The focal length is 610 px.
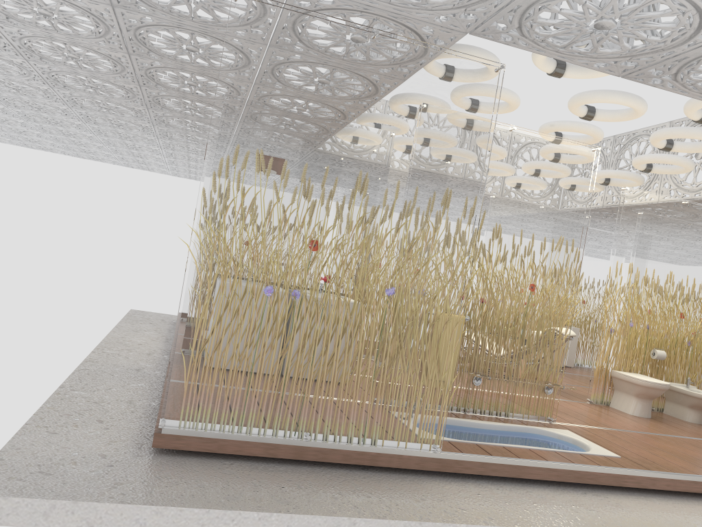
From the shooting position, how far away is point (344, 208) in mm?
3782

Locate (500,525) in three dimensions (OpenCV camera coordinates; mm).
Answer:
(829, 1457, 3378)

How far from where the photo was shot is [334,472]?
3.80m

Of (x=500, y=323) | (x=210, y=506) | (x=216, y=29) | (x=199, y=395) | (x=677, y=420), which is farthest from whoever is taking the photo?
(x=677, y=420)

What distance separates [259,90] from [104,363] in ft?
11.2

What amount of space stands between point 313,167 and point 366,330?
3.51 ft

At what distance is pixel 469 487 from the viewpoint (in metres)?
3.94

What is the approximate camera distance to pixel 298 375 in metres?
3.74

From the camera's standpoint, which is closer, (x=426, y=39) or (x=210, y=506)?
(x=210, y=506)

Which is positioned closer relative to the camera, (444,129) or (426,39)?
(444,129)

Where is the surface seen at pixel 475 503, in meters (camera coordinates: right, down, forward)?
(0.75, 1.45, 3.67)

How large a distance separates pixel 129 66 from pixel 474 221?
4.29 m

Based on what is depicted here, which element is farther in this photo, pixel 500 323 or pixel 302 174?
pixel 500 323

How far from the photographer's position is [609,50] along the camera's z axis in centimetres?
400

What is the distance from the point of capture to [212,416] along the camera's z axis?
3.62 m

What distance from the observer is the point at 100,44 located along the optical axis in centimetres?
575

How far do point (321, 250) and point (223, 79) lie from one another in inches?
45.7

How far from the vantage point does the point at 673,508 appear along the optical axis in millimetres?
4237

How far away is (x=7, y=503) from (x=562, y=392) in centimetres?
655

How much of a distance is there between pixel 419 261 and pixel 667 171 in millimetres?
5505

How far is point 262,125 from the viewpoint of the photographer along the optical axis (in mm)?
3638

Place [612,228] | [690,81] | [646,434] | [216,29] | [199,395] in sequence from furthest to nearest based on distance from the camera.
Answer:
[612,228] → [646,434] → [216,29] → [690,81] → [199,395]

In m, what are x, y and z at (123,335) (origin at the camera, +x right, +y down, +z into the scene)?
(-2.79, 0.88, 7.43)
